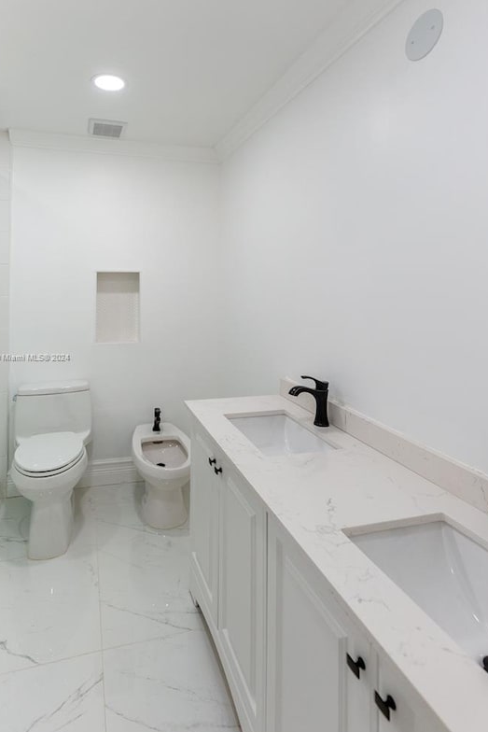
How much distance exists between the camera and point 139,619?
1977 mm

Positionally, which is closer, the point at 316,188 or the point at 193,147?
the point at 316,188

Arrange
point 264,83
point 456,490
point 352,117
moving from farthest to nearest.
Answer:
point 264,83 > point 352,117 > point 456,490

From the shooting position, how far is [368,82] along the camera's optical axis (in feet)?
5.18

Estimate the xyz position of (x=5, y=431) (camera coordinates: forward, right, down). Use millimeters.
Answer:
(3008, -1557, 428)

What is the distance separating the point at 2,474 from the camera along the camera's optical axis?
3.03 metres

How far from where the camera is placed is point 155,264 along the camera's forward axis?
322cm

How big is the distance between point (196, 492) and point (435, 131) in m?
1.58

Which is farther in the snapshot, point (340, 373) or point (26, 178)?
point (26, 178)

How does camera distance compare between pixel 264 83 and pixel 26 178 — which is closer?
pixel 264 83

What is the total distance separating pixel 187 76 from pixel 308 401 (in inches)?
64.1

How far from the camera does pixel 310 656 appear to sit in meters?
0.95

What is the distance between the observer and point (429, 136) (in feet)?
4.28

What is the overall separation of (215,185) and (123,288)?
1.00 m

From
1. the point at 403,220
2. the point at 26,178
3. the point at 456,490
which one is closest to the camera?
the point at 456,490

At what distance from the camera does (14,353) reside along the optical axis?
2.96 meters

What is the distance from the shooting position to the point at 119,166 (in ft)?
10.1

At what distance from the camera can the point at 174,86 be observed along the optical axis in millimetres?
2245

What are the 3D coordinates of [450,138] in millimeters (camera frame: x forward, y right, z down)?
(1231, 561, -618)

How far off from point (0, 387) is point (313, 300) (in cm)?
215

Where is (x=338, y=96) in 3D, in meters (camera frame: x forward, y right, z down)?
(1.77, 0.37, -1.05)

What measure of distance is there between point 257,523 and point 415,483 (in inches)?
17.8

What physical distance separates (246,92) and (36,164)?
1452mm
